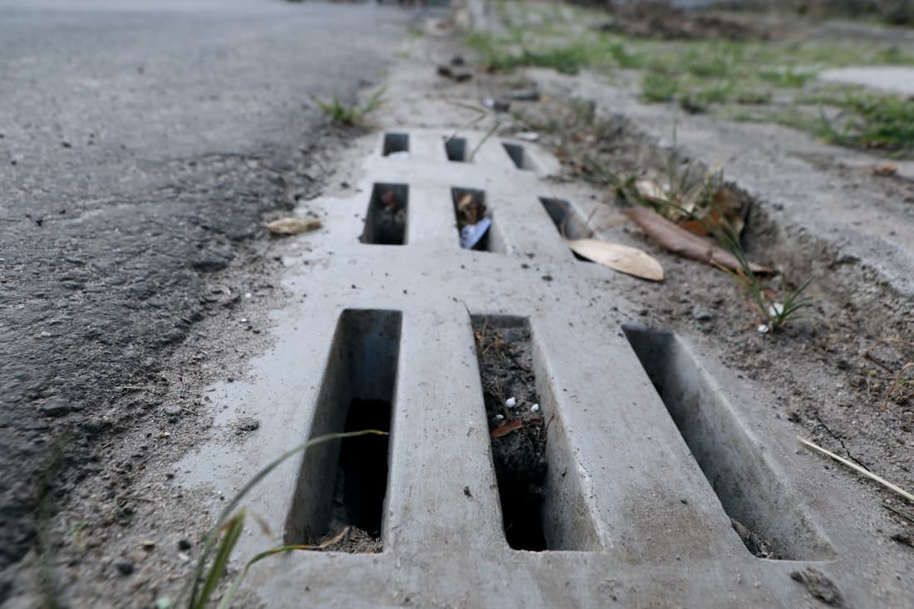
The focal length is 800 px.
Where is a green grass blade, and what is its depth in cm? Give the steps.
Position in the image: (246, 489)
Edge pixels: (179, 597), (372, 429)
Span in the image = sqrt((372 - 179)^2 + (597 - 429)^2) = 256 px
Real span: about 12.0 cm
Depth = focal length * real span / span in the image = 800 * 12.0 / 256 = 37.5 cm
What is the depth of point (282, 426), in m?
0.487
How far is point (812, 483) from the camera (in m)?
0.488
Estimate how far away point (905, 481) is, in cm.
49.1
